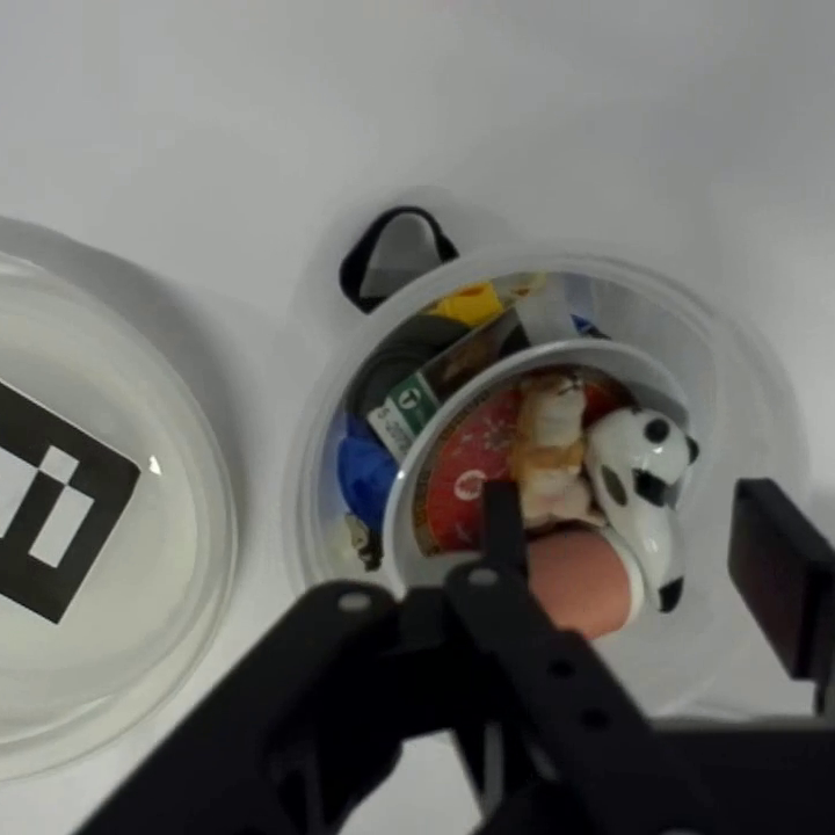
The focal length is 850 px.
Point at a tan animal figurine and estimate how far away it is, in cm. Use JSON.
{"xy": [546, 456], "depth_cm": 20.4}
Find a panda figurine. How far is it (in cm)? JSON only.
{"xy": [639, 448], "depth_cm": 20.2}
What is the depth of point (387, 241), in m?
0.235
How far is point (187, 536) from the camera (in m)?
0.230
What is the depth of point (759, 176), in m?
0.250
